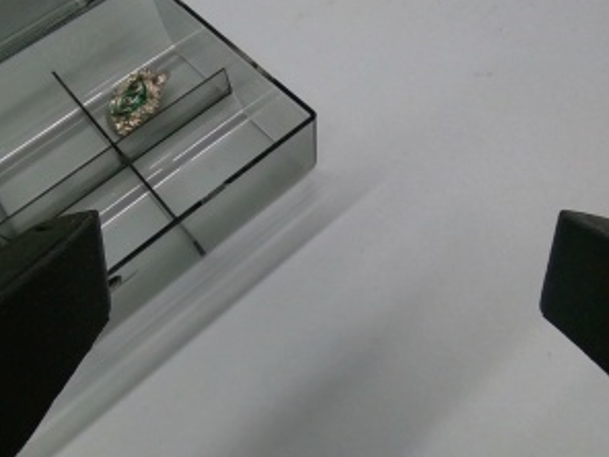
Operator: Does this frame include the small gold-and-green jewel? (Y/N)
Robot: Y.
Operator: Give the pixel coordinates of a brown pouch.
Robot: Brown pouch not found.
